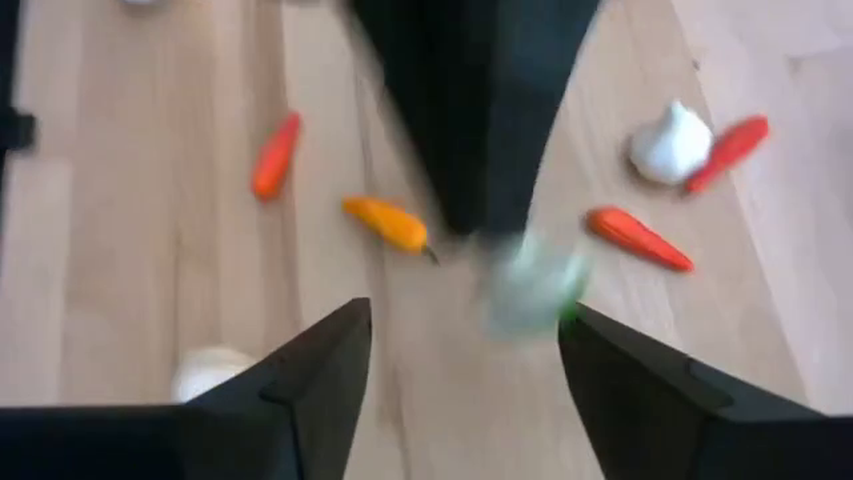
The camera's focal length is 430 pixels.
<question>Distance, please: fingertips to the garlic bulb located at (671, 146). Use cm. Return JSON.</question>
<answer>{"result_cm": 15.7}</answer>
